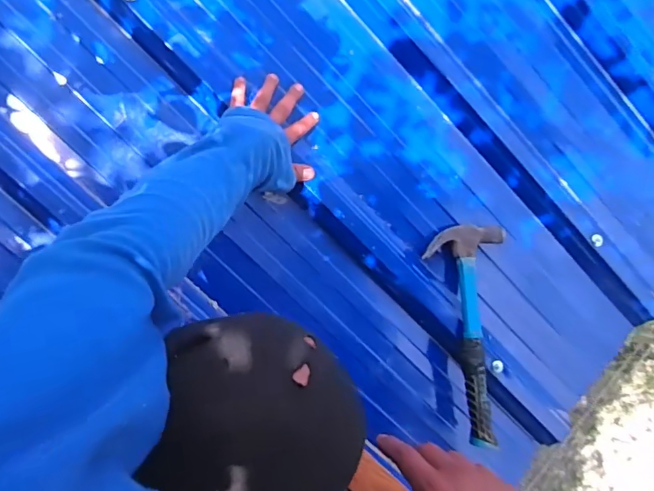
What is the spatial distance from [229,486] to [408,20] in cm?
68.3

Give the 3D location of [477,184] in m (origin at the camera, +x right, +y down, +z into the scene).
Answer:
(0.228, -0.092, 0.772)

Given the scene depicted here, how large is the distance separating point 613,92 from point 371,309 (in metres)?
0.537

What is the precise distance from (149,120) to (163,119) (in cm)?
1.7

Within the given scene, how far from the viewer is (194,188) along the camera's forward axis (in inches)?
16.70

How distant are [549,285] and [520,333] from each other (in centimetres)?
9.2

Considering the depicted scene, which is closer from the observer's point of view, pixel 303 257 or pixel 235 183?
pixel 235 183

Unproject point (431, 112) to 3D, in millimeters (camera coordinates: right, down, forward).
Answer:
(154, -197, 748)

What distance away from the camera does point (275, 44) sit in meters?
0.686

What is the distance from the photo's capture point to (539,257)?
32.05 inches

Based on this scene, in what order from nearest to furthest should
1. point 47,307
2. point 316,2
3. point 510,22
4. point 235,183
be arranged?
point 47,307 < point 235,183 < point 316,2 < point 510,22

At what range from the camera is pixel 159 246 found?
331mm

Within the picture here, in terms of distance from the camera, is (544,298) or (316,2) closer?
(316,2)

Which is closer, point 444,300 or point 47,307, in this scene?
point 47,307

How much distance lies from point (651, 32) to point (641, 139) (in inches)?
6.62

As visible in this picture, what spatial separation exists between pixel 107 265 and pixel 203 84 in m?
0.413

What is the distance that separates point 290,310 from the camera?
711mm

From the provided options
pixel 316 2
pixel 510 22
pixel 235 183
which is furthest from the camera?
pixel 510 22

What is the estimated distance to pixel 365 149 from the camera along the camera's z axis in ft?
2.383

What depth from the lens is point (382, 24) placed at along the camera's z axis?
2.355ft

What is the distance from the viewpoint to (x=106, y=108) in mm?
638

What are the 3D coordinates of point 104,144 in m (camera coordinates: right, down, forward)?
(-0.286, -0.130, 0.632)

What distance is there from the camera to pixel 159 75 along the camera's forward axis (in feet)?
2.130
